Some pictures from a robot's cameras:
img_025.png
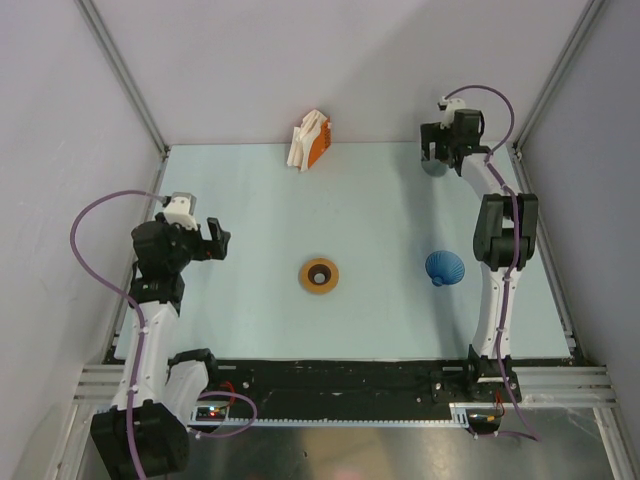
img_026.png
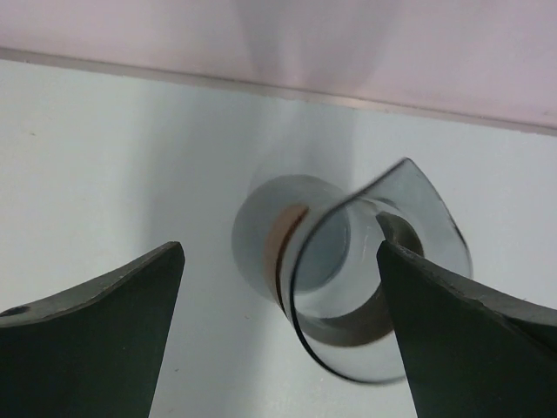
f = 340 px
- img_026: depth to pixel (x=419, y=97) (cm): 26.5
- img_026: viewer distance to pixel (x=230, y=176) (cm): 26.7
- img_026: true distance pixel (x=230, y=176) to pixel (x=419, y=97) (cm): 16.1
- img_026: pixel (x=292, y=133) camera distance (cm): 27.5
